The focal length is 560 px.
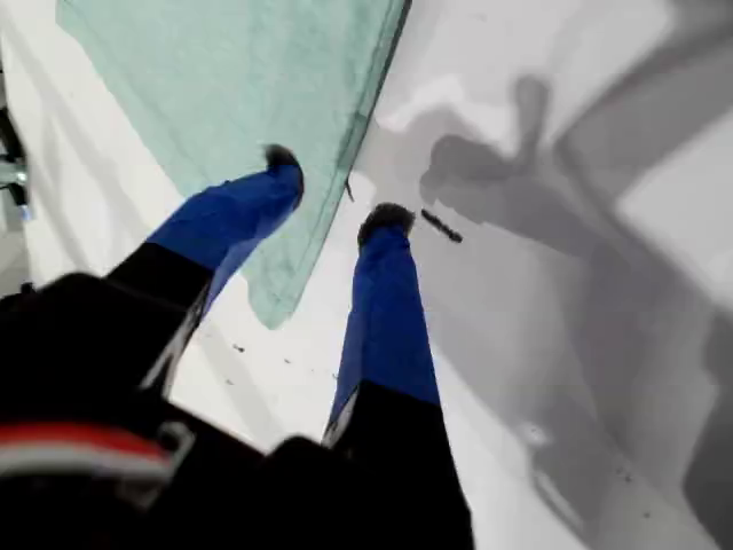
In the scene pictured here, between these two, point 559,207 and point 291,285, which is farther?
point 291,285

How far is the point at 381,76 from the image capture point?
16.6 centimetres

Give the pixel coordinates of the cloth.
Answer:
(241, 80)

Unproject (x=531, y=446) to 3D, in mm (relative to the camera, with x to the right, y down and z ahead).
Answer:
(51, 52, 171)

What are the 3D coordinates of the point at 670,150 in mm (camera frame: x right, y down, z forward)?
(63, -26, 116)

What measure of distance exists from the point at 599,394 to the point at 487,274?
43 mm

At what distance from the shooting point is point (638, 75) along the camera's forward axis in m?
0.117

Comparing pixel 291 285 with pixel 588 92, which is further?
pixel 291 285

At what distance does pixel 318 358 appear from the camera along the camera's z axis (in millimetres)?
249

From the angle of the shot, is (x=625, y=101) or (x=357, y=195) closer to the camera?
(x=625, y=101)

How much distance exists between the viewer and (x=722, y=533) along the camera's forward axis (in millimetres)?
134

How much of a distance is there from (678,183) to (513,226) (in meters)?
0.042

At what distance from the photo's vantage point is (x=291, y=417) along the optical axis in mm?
290

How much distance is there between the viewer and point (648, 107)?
11.7cm

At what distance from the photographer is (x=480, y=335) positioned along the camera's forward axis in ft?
0.565

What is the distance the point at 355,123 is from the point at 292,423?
171 millimetres

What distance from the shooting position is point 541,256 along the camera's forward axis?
5.79 inches

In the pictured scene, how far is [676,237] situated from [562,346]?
0.043 m
